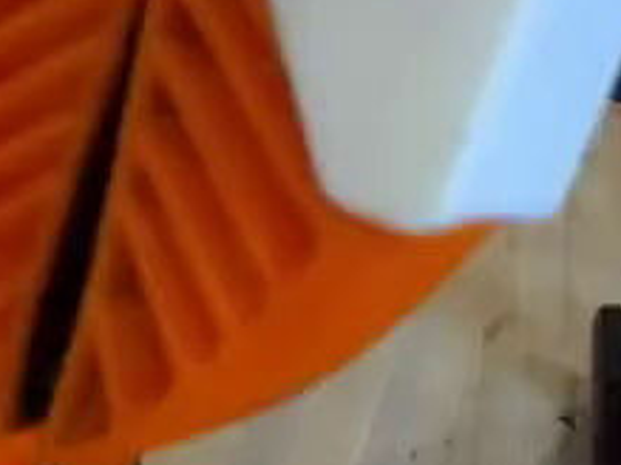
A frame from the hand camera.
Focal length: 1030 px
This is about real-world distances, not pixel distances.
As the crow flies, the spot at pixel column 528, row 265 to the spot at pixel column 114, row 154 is 0.560 m.
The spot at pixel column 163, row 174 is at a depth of 0.119 m.
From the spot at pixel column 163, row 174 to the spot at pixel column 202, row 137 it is 0.007 m.
